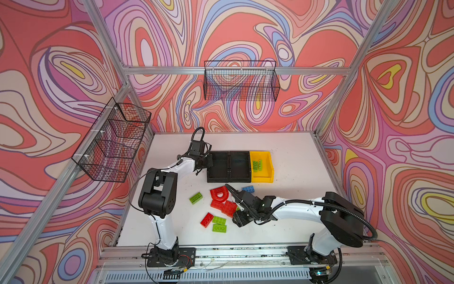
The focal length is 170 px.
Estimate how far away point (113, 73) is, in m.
0.868
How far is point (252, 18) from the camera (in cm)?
78.6
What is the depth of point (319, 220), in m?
0.482
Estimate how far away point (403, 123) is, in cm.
65.9
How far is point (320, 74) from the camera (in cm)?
97.4
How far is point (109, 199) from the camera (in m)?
0.820
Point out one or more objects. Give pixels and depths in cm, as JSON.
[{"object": "red lego", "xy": [208, 217], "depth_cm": 83.7}]
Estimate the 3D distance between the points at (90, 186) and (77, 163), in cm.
15.5
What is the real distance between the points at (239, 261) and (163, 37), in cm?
107.6
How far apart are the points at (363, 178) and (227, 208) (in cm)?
68.5
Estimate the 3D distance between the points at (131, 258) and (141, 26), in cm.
103.2
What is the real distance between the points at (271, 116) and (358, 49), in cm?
55.1
